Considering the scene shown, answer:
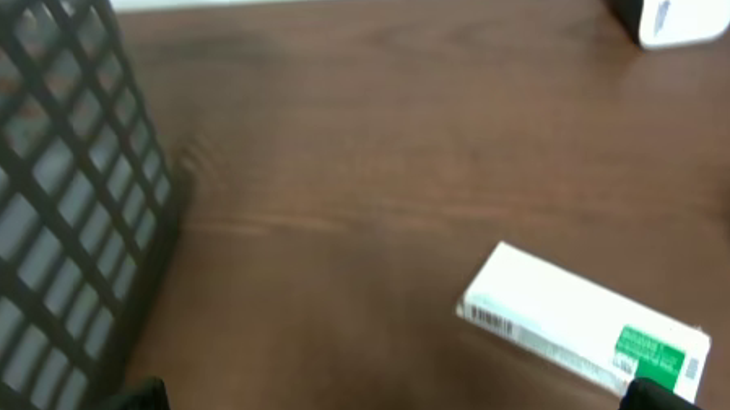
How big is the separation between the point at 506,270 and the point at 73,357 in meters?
0.24

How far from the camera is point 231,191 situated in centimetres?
42.1

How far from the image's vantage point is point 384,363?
1.020 ft

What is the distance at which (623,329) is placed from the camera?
283 millimetres

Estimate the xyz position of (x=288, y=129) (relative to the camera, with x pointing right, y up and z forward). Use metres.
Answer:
(-0.066, 0.065, 0.465)

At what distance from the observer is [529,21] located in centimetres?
53.4

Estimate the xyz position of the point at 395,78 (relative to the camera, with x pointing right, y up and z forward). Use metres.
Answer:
(0.029, 0.117, 0.495)

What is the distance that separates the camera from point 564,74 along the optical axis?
47.3 centimetres

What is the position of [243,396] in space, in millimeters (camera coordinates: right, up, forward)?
(-71, -112, 309)

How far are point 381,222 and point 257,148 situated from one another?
13.6cm

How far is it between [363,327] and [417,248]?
2.74 inches

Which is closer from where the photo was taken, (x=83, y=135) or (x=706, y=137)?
(x=83, y=135)

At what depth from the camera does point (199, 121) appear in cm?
48.6

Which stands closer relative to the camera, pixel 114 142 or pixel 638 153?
pixel 114 142

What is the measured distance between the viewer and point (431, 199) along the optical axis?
393 mm

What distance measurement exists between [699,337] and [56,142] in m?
0.34

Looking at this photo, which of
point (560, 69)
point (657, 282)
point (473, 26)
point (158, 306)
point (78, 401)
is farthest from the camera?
point (473, 26)

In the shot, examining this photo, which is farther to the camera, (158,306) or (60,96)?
(158,306)

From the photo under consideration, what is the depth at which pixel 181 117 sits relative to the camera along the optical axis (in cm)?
49.2

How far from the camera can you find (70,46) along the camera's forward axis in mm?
258

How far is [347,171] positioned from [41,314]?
0.24 meters

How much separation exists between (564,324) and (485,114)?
0.21m

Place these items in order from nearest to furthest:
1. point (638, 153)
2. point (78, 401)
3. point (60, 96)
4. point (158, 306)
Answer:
point (60, 96), point (78, 401), point (158, 306), point (638, 153)
